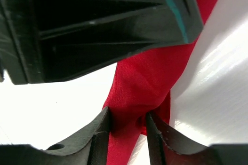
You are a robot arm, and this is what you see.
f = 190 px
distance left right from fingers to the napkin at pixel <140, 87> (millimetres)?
9 right

